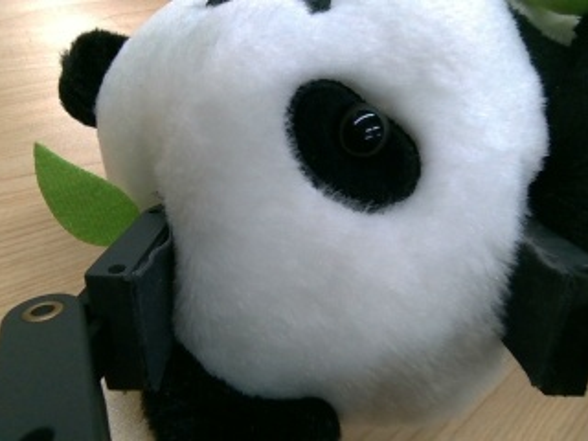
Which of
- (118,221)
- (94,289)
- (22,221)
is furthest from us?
(22,221)

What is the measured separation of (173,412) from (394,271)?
0.170 feet

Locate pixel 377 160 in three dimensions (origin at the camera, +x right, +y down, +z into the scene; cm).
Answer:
(1.5, -1.0, 7.0)

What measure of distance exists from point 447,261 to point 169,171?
0.177 feet

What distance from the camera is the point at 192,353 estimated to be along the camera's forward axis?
80 mm

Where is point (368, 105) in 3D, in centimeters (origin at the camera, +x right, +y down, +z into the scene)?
(1.3, -2.0, 6.9)

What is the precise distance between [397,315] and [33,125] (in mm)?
181

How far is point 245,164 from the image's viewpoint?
0.069 metres

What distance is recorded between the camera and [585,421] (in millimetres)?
149

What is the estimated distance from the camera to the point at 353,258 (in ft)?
0.222

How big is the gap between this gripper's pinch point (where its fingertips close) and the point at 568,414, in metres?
0.124

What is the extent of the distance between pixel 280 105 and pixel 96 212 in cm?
6.6

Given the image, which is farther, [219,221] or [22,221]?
[22,221]

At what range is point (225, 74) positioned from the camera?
0.224ft

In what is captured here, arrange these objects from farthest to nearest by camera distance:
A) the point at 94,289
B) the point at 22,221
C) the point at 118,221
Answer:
1. the point at 22,221
2. the point at 118,221
3. the point at 94,289

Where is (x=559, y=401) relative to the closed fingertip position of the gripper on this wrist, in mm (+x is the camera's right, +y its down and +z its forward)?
(93, 67, 40)

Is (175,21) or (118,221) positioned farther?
(118,221)

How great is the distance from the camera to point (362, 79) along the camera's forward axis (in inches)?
2.72

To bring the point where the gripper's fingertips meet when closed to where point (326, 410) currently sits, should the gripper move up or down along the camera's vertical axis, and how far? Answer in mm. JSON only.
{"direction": "down", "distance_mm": 34}

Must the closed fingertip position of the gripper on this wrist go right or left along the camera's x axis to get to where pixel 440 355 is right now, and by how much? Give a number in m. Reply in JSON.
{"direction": "right", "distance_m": 0.019}

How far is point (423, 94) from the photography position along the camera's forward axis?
0.069 m

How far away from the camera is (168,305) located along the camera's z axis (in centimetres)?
7.8

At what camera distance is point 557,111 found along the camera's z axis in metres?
0.080

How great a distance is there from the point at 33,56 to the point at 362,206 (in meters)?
0.217

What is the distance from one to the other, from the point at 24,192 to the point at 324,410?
0.472 ft

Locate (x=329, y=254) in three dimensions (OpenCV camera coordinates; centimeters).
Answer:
(0.6, 0.6, 6.8)
